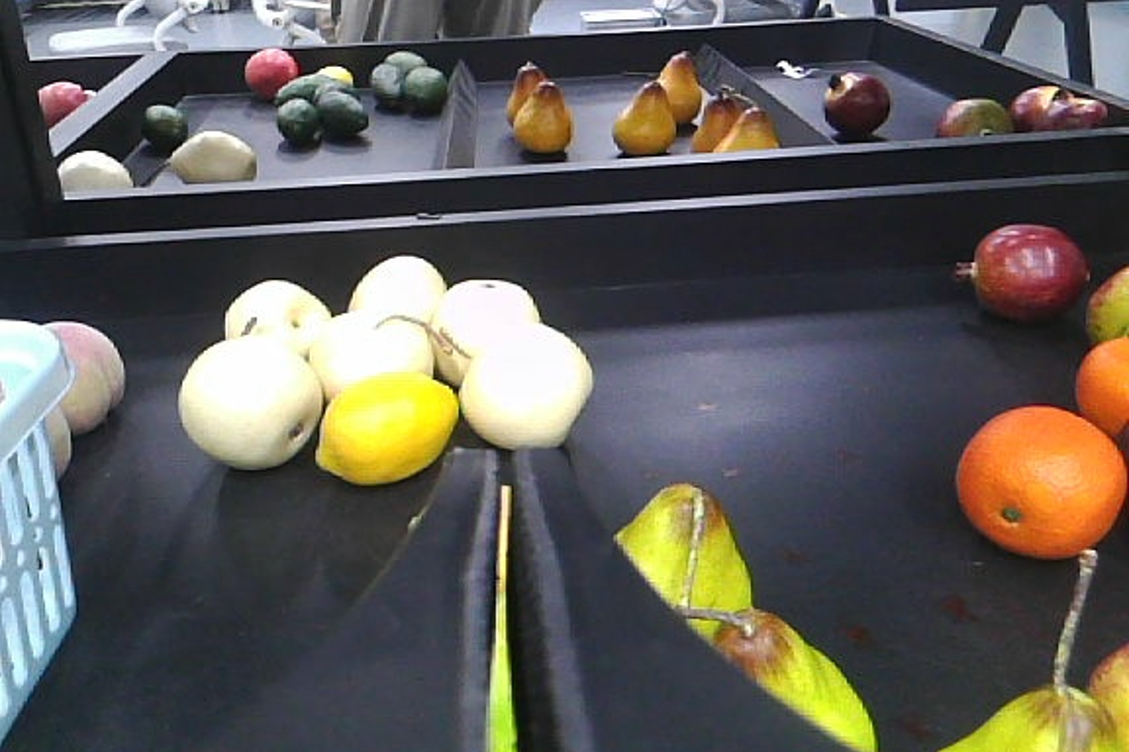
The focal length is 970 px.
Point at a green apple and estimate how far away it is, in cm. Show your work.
Location: (251, 396)
Endpoints: (183, 421), (317, 383)
Apparent span = √((317 − 183)² + (421 − 383)²) = 139 px
Physical span ≈ 8.3 cm
Distance from the camera = focal length × physical span ÷ apparent span = 970 × 8.3 ÷ 139 = 57.9 cm
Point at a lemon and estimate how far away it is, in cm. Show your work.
Location: (387, 427)
Endpoints: (320, 428), (453, 428)
Apparent span = 453 − 320 = 133 px
Physical span ≈ 8.1 cm
Distance from the camera = focal length × physical span ÷ apparent span = 970 × 8.1 ÷ 133 = 59.1 cm
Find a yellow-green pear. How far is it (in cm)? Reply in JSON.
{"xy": [683, 543], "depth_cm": 42.7}
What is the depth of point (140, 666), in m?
0.473
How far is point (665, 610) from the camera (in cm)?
8.0
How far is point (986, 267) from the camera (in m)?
0.751
